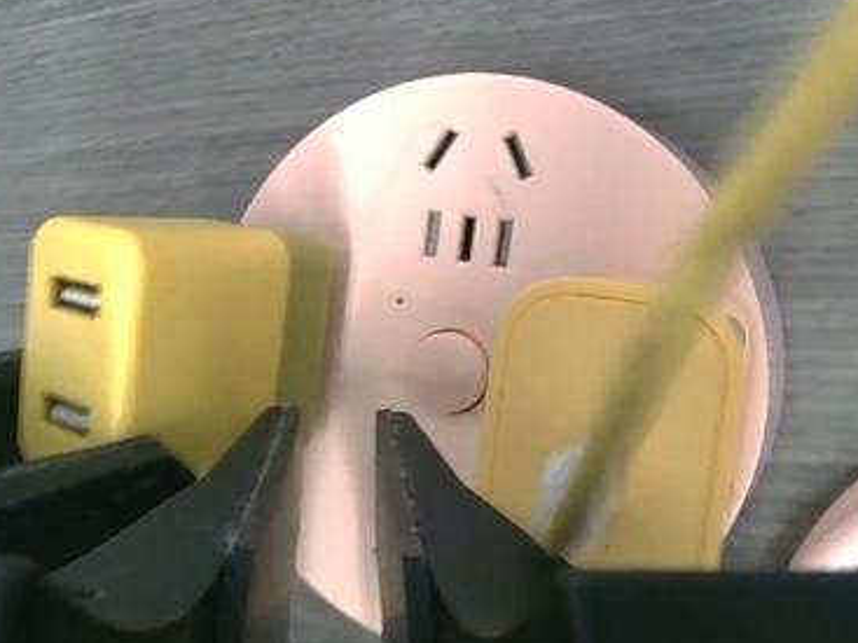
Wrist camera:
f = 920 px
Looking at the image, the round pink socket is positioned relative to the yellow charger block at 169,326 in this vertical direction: up.
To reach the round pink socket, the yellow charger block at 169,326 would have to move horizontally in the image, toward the right.
